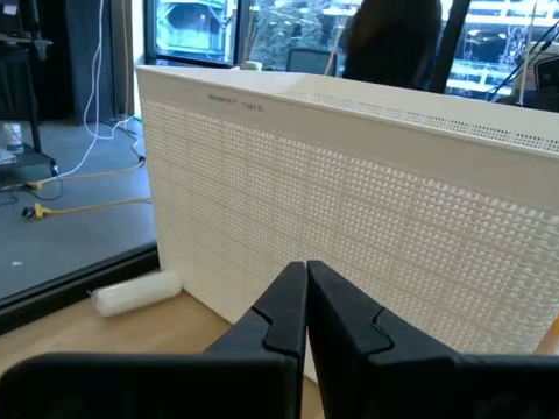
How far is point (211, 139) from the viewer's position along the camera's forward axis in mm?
270

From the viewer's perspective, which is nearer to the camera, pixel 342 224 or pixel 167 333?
pixel 342 224

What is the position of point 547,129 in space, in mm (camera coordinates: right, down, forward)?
(262, -78, 371)

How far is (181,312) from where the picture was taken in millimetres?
353

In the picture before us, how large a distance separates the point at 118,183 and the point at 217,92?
2846mm

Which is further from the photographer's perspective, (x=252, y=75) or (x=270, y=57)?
(x=270, y=57)

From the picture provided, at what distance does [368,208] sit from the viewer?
20.6cm

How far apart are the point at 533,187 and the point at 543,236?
0.022 metres

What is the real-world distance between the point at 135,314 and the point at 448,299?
269 millimetres

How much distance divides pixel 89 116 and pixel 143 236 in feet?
8.724

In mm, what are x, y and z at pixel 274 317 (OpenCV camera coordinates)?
(-1, 20, 70)

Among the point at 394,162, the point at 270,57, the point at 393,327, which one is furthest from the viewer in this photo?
the point at 270,57

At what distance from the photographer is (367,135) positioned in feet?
0.623

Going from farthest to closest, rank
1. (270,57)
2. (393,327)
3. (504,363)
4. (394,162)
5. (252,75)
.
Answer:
(270,57) → (252,75) → (394,162) → (393,327) → (504,363)

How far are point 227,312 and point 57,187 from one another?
275.6 centimetres

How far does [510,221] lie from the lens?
0.165 m

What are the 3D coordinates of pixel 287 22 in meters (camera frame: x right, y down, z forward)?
(0.071, -1.844, 3.720)

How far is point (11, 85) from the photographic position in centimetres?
305.3

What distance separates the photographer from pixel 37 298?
1.075ft

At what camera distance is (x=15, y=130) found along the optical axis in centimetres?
282.4

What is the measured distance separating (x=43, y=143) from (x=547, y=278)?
4.051 meters

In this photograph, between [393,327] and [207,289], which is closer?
[393,327]

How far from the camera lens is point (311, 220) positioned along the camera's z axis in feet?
0.767
